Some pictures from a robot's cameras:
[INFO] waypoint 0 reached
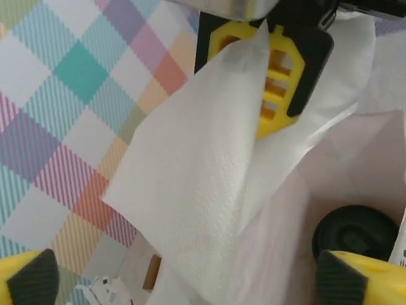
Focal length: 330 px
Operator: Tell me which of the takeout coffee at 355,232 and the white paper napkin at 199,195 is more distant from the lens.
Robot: takeout coffee
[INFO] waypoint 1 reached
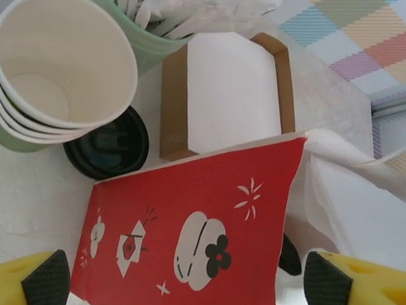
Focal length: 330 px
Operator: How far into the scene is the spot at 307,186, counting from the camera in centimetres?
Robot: 16.5
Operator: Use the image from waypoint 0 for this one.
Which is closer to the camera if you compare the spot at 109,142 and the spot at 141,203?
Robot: spot at 141,203
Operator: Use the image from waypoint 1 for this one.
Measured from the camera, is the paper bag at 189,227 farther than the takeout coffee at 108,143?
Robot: Nope.
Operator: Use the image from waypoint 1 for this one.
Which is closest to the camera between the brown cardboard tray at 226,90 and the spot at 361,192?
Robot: spot at 361,192
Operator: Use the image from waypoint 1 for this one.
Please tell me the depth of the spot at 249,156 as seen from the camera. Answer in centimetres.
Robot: 16.8
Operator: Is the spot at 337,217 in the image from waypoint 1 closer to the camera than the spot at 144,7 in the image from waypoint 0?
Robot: Yep.
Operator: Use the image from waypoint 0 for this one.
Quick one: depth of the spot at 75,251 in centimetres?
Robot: 58.3
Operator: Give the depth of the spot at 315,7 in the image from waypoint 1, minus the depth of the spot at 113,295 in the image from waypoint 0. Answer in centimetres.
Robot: 25.3
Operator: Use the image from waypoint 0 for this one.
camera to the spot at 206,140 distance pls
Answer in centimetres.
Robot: 12.8
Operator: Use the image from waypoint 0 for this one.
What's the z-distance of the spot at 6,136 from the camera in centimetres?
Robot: 49.3
